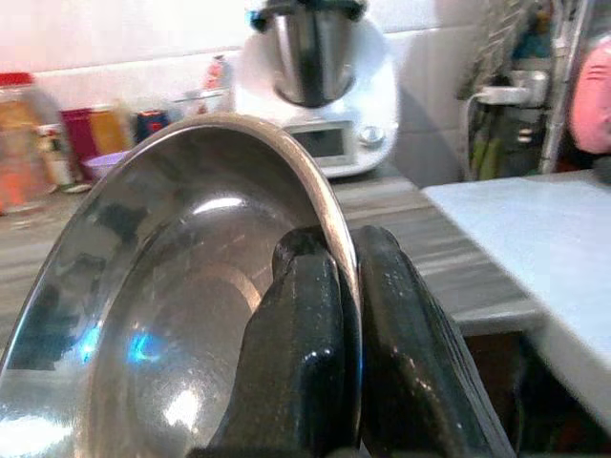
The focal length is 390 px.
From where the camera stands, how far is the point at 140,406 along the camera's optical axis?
0.158 metres

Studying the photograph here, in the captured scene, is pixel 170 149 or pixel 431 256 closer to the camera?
pixel 170 149

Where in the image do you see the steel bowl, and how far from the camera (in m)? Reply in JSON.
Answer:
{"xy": [173, 316], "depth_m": 0.168}

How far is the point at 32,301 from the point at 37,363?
2.6cm

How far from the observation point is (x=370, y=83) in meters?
0.665

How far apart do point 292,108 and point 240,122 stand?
57.3cm

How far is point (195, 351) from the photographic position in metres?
0.153

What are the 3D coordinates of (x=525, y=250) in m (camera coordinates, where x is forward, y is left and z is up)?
(0.373, -0.211, -0.025)

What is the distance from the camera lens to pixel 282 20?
613mm

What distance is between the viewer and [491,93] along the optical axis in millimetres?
644

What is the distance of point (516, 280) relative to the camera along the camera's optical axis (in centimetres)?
32.6

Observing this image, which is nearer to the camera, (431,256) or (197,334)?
(197,334)

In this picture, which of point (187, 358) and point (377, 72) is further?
point (377, 72)

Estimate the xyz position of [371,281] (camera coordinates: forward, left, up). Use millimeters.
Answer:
(72, -12, -11)

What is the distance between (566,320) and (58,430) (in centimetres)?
30.7

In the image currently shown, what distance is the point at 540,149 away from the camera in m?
0.594

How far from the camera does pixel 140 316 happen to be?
17.6cm
